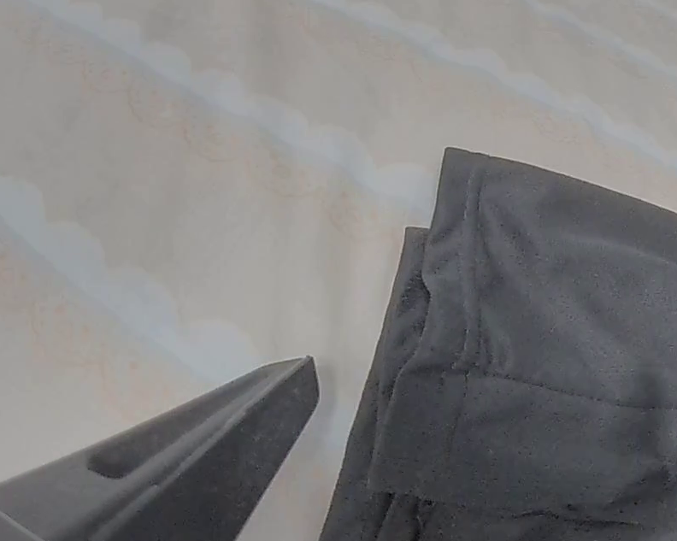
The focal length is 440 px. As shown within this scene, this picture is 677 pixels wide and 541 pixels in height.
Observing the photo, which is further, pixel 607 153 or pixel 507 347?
pixel 607 153

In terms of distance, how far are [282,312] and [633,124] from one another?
173 mm

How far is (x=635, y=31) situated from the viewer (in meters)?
0.197

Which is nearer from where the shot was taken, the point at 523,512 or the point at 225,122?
the point at 523,512

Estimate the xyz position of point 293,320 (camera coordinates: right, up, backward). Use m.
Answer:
(-0.013, -0.014, -0.135)

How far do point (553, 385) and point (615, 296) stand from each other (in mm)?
38

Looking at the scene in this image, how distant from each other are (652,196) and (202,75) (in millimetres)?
193

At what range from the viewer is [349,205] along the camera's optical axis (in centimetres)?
15.0

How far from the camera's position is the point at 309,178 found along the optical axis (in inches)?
6.05

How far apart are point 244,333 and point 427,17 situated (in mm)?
162

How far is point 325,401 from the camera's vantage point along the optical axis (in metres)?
0.127

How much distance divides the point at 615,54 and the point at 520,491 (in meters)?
0.220

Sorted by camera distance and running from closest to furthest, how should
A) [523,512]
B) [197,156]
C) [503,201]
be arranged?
[523,512] < [503,201] < [197,156]

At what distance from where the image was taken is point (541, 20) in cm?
19.5

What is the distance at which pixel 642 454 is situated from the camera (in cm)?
10.5

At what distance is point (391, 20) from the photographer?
0.188 metres

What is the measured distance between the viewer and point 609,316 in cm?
12.2

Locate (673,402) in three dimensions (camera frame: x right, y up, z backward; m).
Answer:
(0.095, -0.047, -0.110)

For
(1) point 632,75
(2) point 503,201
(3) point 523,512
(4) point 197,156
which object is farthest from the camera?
(1) point 632,75

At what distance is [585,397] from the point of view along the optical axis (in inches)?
4.40

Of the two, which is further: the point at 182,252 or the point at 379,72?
the point at 379,72

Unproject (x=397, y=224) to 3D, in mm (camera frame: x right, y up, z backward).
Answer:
(19, 15, -148)

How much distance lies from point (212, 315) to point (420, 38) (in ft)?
0.474
